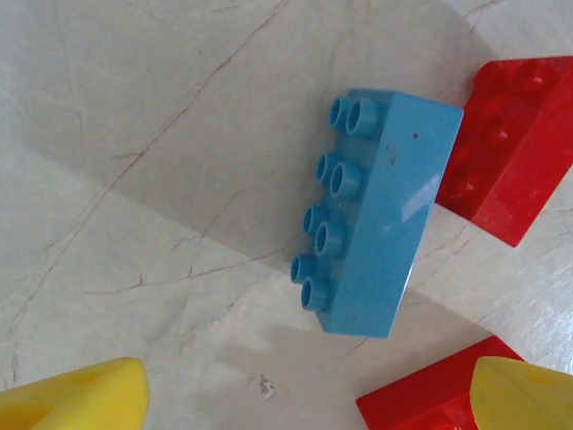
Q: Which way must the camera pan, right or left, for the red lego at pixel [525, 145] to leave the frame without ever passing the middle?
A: left
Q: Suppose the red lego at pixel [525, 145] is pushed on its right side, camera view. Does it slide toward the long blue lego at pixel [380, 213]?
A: yes
